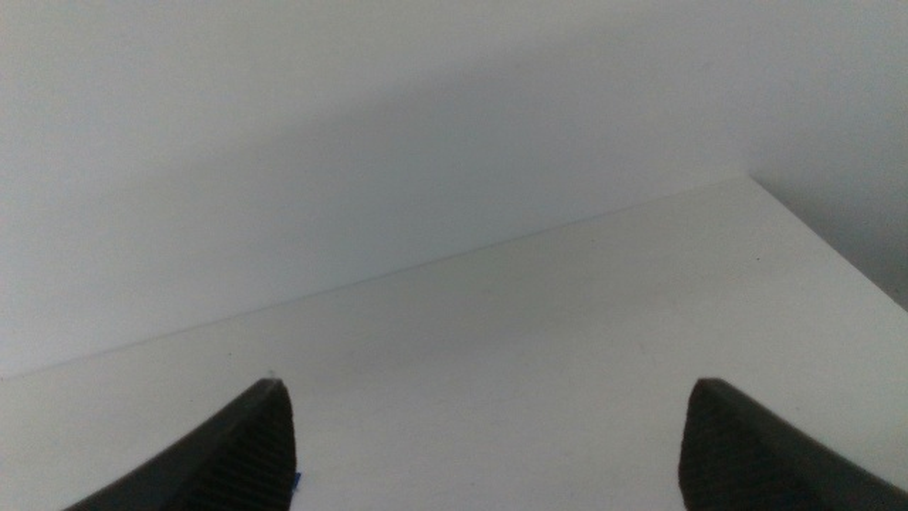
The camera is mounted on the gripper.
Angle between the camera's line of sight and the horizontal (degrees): 24°
